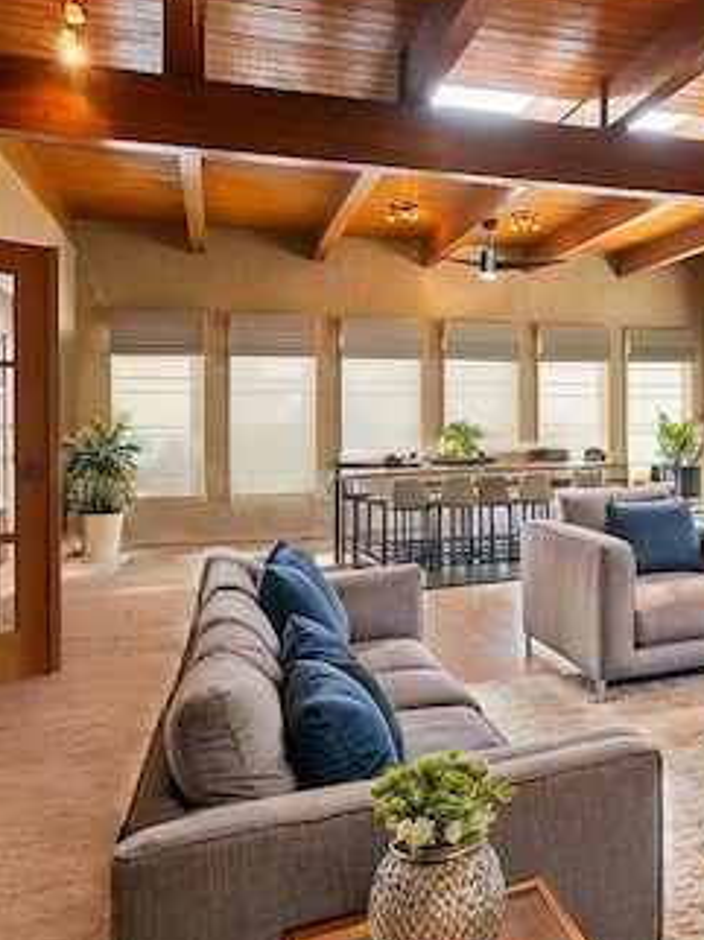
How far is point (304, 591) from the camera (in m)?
2.425
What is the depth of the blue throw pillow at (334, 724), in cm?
150.6
